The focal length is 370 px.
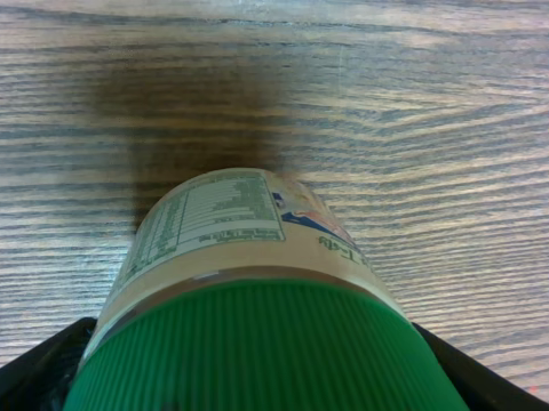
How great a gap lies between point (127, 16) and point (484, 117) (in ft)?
0.351

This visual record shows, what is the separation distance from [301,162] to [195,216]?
43mm

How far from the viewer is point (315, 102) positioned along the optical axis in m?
0.108

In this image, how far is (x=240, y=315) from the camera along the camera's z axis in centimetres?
5.7

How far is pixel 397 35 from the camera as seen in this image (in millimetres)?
104

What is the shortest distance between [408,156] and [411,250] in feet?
0.112

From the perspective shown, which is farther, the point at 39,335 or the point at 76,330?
the point at 39,335

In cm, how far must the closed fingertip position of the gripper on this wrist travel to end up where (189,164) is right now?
5.2

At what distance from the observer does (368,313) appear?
0.208 ft

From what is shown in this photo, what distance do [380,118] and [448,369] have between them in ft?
0.231

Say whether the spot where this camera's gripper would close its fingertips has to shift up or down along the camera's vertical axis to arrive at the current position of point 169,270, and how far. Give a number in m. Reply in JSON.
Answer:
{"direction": "up", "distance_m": 0.023}

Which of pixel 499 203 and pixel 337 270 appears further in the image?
pixel 499 203

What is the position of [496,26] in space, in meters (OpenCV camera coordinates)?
(0.063, -0.050, 0.107)

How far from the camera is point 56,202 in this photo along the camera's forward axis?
4.22 inches

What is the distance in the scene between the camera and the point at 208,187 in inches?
3.86

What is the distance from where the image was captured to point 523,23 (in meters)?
0.108

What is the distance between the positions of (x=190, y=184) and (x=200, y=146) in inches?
0.46

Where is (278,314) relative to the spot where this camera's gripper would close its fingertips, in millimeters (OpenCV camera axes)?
(7, -18, -38)

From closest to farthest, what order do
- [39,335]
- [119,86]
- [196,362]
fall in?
[196,362] → [119,86] → [39,335]

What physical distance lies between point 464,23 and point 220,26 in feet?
0.223

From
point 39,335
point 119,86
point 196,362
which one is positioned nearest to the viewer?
point 196,362

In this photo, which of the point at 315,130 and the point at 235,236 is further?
the point at 315,130

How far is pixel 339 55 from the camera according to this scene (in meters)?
0.104

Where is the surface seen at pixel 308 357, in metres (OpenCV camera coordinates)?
(0.005, 0.021, 0.052)

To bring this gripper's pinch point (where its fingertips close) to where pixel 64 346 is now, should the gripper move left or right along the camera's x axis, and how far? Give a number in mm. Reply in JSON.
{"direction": "left", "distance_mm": 37}

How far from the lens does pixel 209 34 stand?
9.7 cm

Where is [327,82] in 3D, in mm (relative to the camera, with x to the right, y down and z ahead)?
(15, -35, 106)
